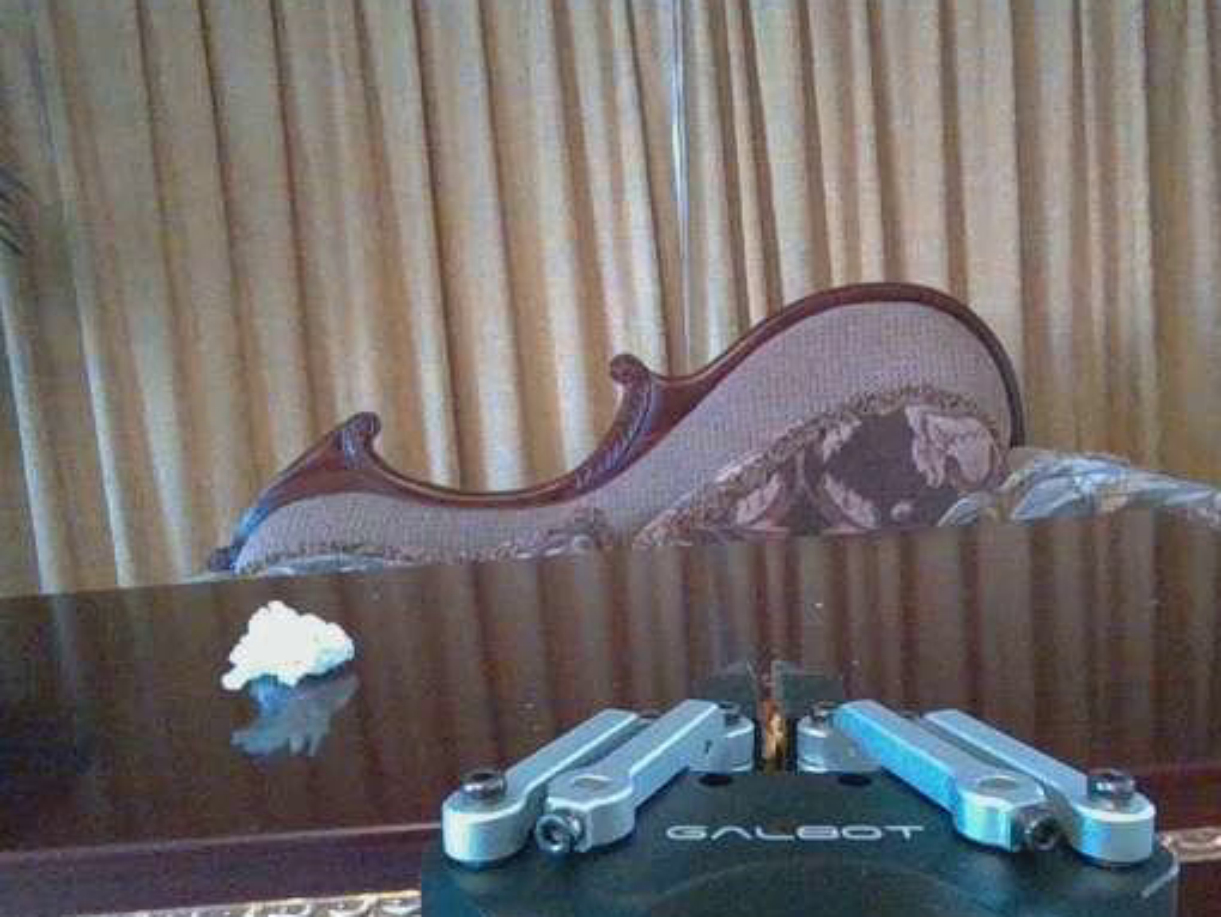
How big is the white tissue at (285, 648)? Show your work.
True size ≈ 4.4 cm
Edges: (282, 601), (288, 682)
Size in the image = √((288 − 282)² + (682 − 601)²) = 81 px
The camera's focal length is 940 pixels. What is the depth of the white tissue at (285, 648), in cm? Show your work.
Distance from the camera = focal length × true size ÷ size in the image = 940 × 4.4 ÷ 81 = 51.1 cm
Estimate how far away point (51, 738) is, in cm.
45.6
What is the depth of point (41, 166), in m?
2.339
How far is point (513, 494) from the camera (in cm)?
194.5
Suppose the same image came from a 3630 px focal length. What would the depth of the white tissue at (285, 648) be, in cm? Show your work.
Distance from the camera = focal length × true size ÷ size in the image = 3630 × 4.4 ÷ 81 = 197.2 cm
